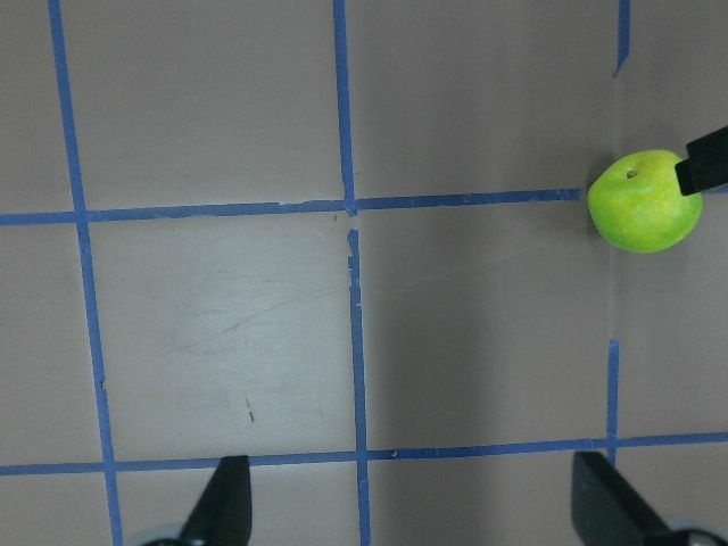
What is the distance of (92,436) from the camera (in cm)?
49.8

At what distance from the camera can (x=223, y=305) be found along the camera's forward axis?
1.579 ft

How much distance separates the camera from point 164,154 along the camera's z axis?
0.460m

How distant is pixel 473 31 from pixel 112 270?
380 mm

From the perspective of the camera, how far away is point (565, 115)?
1.512 feet

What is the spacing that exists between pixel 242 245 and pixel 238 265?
19 mm

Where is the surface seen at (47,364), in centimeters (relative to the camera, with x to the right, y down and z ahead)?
(-29.6, 8.3, 48.7)

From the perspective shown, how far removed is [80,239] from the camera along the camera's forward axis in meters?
0.470

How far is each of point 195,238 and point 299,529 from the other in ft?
0.979

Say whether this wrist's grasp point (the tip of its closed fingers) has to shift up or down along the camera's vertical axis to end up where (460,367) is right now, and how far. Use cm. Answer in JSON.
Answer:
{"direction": "down", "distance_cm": 2.9}

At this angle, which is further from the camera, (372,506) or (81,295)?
(372,506)

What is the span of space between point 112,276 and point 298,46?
0.861 ft

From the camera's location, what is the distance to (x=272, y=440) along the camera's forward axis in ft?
1.646

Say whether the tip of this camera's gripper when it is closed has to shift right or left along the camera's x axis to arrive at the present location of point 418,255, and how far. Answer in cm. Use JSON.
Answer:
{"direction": "right", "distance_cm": 3.4}

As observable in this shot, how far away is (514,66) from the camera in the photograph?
0.454 m

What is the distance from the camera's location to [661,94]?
1.508ft

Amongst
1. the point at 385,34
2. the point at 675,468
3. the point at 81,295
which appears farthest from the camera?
the point at 675,468

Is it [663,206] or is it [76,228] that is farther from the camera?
[76,228]

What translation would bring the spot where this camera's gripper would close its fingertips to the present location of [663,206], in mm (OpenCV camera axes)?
(210, -109, 236)

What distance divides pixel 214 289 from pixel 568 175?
1.093 ft

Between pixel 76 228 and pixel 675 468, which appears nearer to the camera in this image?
pixel 76 228

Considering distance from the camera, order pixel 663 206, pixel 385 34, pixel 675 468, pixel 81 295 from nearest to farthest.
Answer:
1. pixel 663 206
2. pixel 385 34
3. pixel 81 295
4. pixel 675 468

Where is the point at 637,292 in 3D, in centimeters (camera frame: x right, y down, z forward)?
(24.9, 1.6, 48.6)

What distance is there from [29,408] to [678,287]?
24.19 inches

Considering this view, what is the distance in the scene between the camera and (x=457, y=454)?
19.94 inches

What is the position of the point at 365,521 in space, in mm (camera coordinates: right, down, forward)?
(-1, 241, 516)

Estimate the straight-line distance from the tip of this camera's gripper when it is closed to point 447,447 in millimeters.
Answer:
367
